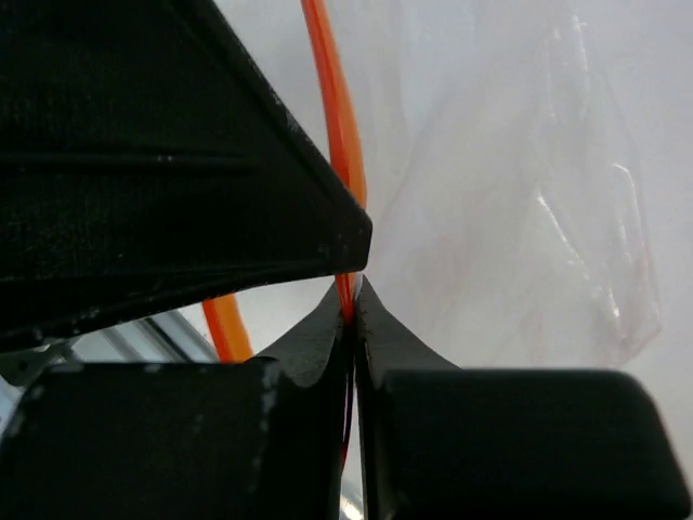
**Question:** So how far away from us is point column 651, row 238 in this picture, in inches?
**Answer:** 12.0

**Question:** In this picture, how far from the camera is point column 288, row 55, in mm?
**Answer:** 329

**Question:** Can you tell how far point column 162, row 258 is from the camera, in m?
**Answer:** 0.061

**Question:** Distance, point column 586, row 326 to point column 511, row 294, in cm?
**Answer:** 5.7

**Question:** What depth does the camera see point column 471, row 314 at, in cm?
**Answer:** 31.9

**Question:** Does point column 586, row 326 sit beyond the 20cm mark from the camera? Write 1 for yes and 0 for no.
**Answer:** 1

